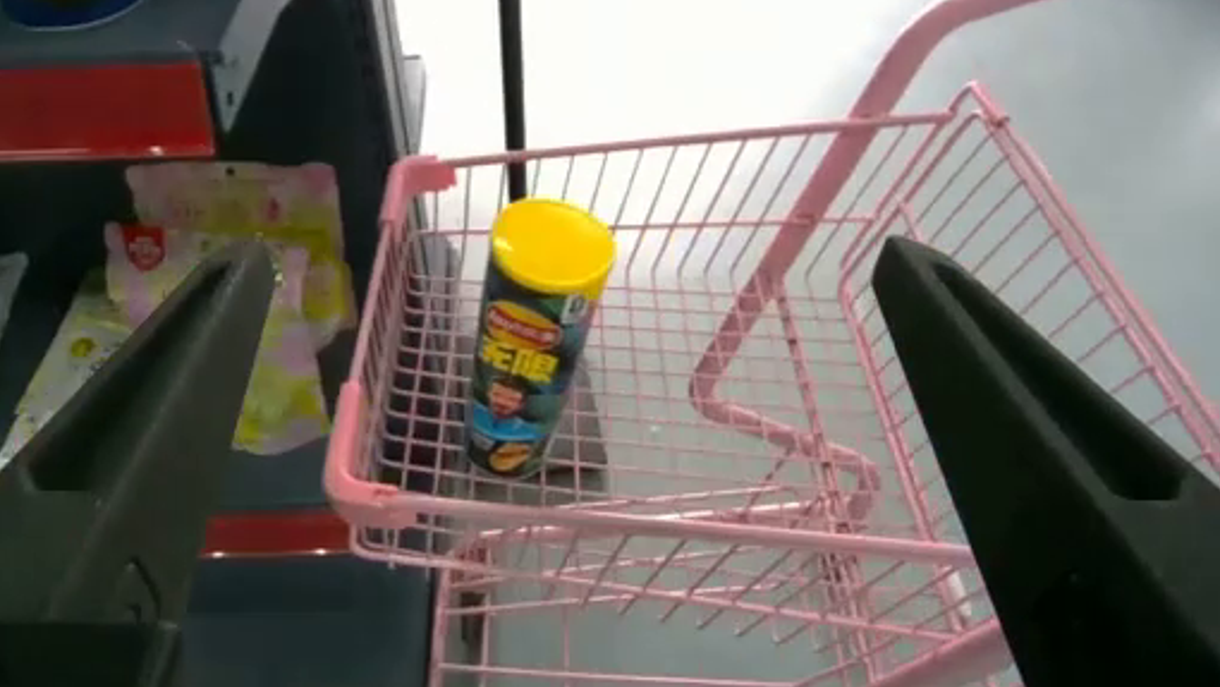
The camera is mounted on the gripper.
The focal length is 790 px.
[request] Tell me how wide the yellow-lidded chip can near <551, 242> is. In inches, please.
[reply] 2.4
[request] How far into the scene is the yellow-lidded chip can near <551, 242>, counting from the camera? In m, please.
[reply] 0.432
